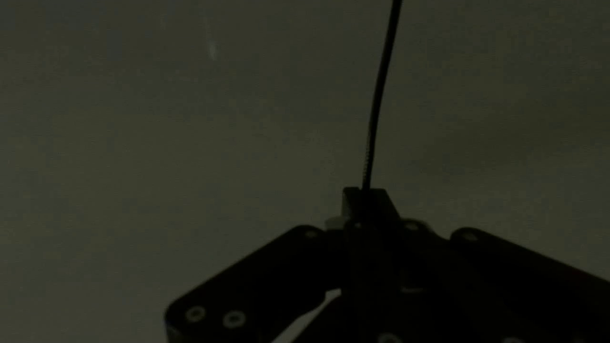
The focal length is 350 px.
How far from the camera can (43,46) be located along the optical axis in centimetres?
15.6

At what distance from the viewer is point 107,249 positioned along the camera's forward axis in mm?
207

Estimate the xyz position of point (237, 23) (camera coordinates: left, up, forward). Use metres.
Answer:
(0.031, 0.067, 0.156)

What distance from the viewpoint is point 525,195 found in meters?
0.199

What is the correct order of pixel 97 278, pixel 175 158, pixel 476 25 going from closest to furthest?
1. pixel 476 25
2. pixel 175 158
3. pixel 97 278

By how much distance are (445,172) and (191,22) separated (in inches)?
5.78

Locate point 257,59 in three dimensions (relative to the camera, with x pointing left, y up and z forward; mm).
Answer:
(23, 53, 163)

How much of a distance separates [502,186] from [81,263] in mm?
250

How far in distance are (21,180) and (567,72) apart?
283mm

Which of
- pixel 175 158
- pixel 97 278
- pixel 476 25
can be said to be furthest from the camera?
pixel 97 278

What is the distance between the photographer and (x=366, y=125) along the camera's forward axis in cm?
17.9

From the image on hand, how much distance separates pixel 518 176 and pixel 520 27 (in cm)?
7.9

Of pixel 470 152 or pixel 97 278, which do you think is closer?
pixel 470 152

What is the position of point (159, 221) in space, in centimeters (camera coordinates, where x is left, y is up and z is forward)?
(8.4, -2.8, 20.0)

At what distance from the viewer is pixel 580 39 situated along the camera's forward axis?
165 mm

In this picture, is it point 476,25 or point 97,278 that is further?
point 97,278

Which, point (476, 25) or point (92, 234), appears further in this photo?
point (92, 234)

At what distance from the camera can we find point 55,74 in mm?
161

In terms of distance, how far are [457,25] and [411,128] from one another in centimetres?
5.1

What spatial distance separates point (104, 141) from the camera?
177 mm

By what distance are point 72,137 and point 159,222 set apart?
0.204ft

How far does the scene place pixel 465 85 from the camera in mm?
169

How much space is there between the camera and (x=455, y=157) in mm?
186
